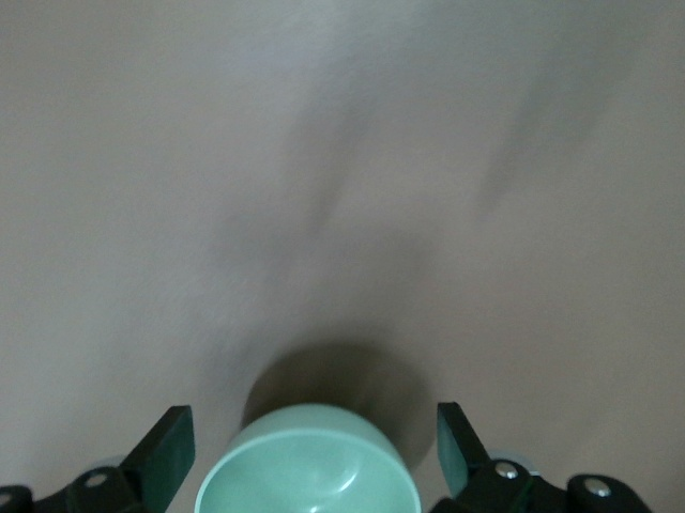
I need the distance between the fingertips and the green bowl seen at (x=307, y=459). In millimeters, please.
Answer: Looks like 142 mm.
